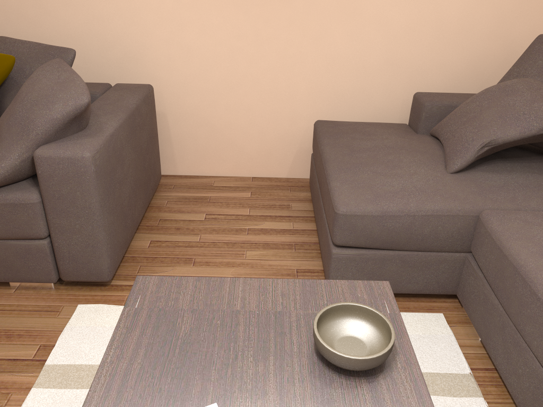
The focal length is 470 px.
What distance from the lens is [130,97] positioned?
9.17 feet

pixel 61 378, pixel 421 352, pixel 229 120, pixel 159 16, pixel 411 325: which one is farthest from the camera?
pixel 229 120

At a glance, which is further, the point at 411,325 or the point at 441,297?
the point at 441,297

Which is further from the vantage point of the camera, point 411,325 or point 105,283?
point 105,283

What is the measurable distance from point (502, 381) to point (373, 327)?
0.96 metres

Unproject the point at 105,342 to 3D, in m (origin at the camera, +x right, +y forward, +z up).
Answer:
(-0.73, 2.06, -0.61)

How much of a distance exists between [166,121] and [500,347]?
8.49 ft

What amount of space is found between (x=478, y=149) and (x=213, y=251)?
1.51 m

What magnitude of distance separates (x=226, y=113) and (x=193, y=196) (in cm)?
65

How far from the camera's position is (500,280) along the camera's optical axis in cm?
189

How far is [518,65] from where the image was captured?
9.11ft

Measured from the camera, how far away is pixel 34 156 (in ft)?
6.67

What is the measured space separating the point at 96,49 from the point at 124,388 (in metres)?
2.67

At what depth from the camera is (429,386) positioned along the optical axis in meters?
1.90

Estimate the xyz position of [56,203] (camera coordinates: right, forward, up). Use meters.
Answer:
(-0.97, 2.13, 0.00)

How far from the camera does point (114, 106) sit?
8.64ft

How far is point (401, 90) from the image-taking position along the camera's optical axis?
3.35 m

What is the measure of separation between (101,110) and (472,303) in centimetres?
213

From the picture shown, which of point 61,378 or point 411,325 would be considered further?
point 411,325

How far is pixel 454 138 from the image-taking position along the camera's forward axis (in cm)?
250

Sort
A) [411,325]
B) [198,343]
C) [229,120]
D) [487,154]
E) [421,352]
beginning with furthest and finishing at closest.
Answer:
[229,120] → [487,154] → [411,325] → [421,352] → [198,343]

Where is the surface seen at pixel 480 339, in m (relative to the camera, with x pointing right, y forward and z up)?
(0.95, 2.15, -0.62)

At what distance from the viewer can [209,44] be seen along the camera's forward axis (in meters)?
3.20
